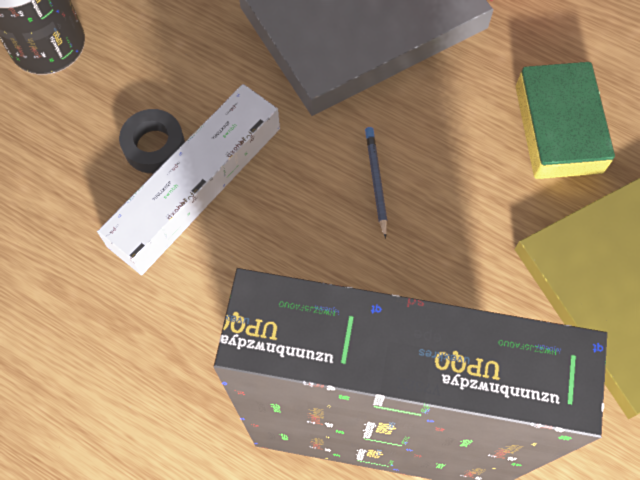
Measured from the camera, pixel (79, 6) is 82.8 centimetres away.
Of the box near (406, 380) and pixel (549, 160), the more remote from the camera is pixel (549, 160).
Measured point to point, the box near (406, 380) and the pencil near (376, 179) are 36.4 centimetres apart.
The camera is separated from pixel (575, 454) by 66.5 centimetres.
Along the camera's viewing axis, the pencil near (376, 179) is 74.8 centimetres out.
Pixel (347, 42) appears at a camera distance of 77.5 centimetres.
